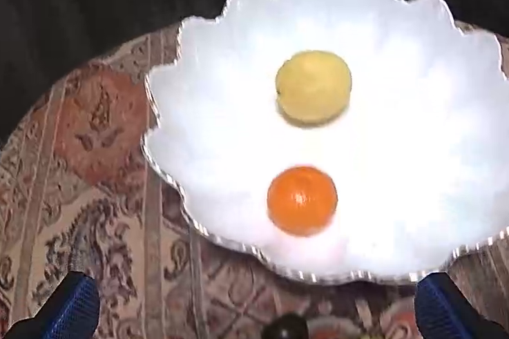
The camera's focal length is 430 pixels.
**Which side, left or right, should the arm veer to deliberately nudge the white scalloped bowl @ (428,156)?**
right

**If the camera panned right, would the white scalloped bowl @ (428,156)'s distance from the centre of the view grow?**
no

